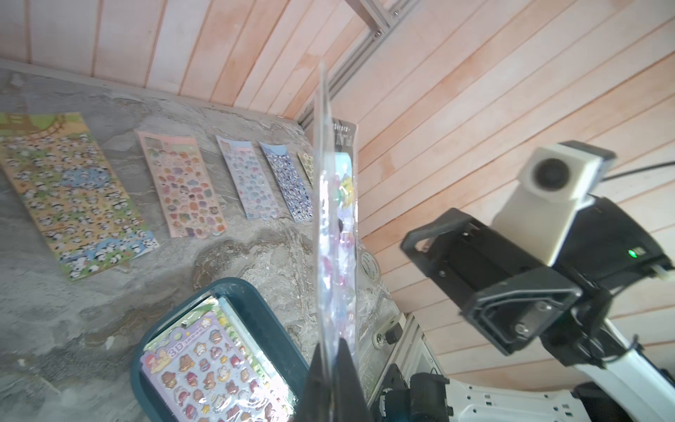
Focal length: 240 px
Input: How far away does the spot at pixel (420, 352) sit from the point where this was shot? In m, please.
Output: 0.693 meters
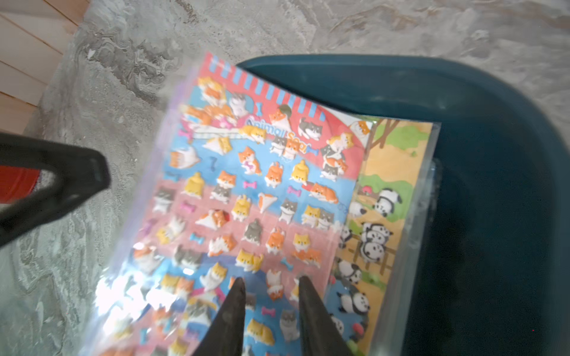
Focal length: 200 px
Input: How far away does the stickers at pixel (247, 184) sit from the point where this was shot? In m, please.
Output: 0.104 meters
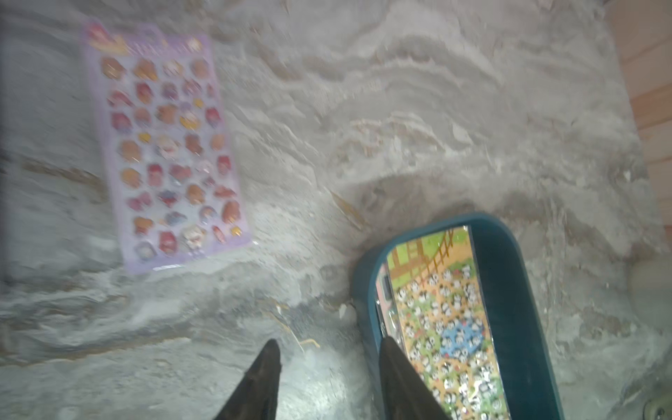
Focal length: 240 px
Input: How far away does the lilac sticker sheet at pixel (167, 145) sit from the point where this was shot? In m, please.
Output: 0.200 meters
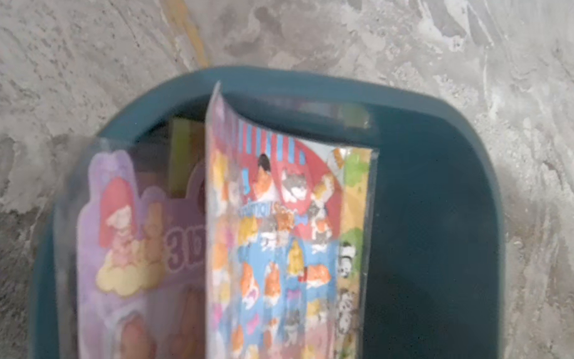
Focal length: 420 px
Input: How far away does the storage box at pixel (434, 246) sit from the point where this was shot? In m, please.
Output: 0.178 meters
